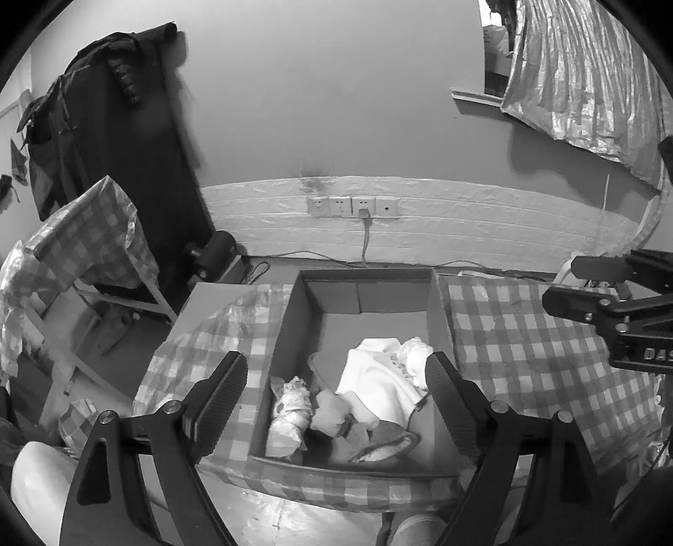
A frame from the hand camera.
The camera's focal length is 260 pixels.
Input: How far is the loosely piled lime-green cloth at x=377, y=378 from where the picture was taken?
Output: Approx. 0.331 m.
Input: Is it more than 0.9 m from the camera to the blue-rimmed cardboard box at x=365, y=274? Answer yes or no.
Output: No.
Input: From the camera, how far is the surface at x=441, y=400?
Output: Approx. 0.091 m.
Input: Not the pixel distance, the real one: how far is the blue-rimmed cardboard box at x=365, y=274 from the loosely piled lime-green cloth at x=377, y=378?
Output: Approx. 0.167 m.
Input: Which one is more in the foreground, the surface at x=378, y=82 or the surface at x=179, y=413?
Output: The surface at x=179, y=413.
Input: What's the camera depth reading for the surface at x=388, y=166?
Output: Approx. 0.783 m.
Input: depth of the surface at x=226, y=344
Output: Approx. 0.472 m.
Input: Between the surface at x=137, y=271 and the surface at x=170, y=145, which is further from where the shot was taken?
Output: The surface at x=170, y=145.
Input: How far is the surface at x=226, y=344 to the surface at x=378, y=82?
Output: Approx. 0.799 m.
